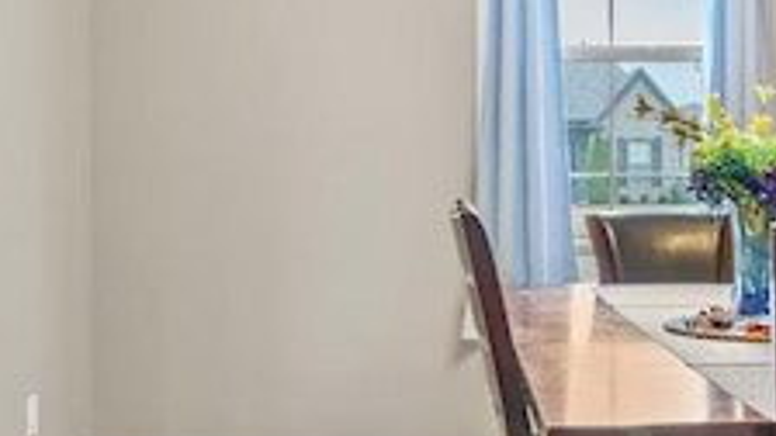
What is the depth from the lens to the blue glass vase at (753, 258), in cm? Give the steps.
Opposite edges: (750, 212), (750, 321)
Physical size across the line of sight ≈ 20.7 cm
Size in pixels = 321 - 212 = 109 px
Focal length ≈ 1280 px
Distance = focal length · physical size / size in pixels = 1280 · 20.7 / 109 = 243.1 cm
